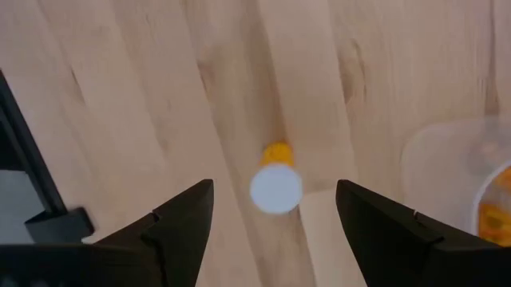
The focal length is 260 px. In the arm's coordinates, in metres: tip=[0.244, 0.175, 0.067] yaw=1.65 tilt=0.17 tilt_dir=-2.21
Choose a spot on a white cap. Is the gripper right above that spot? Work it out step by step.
White cap: at (277, 189)
Going straight down, the gripper lands at: (280, 173)
Gap right in the image ≈ -0.001 m
Gap up in the image ≈ -0.008 m
Image right, in the arm's axes = (cos(yaw), sin(yaw)) = (cos(1.65), sin(1.65)) = (-0.079, 0.997)
Image up, in the arm's axes = (-sin(yaw), cos(yaw)) = (-0.997, -0.079)
Move = gap right * image right + gap up * image up = -0.001 * (-0.079, 0.997) + (-0.008) * (-0.997, -0.079) = (0.008, 0.000) m
New position = tip + move = (0.244, 0.175) + (0.008, 0.000) = (0.252, 0.175) m
Length of the move = sqrt(0.008^2 + 0.000^2) = 0.008 m
Lined up (within 0.02 m)? 0.008 < 0.02, so yes
